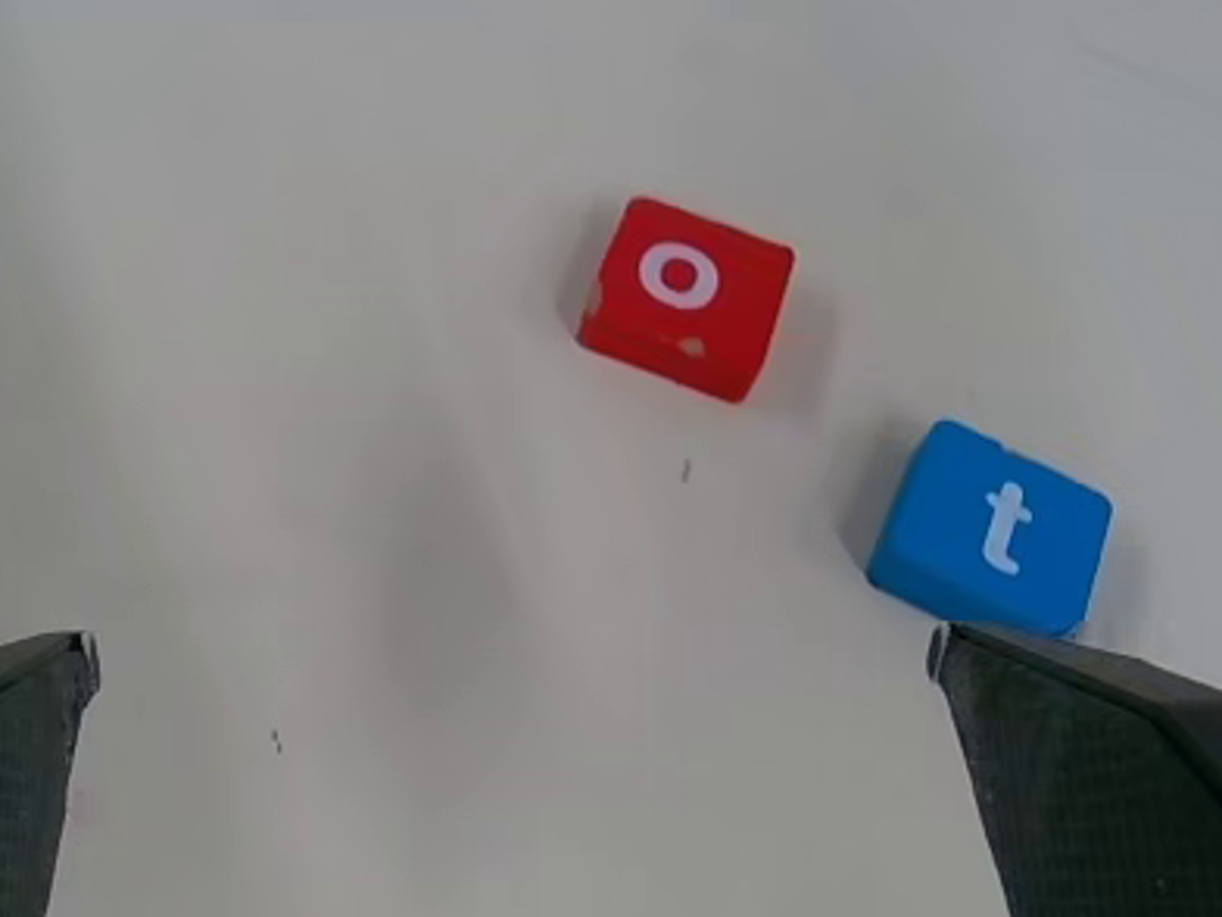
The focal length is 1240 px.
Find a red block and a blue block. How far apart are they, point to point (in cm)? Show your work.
Red block: at (687, 291), depth ≈ 20.7 cm
Blue block: at (992, 538), depth ≈ 18.8 cm
Gap in the image plane ≈ 6.0 cm
Depth gap = 20.7 - 18.8 = 1.9 cm
Distance = sqrt(gap in the image plane^2 + depth gap^2) = sqrt(6.0^2 + 1.9^2) = 6.3 cm
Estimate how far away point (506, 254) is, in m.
0.226
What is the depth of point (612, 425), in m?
0.211
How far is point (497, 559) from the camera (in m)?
0.196
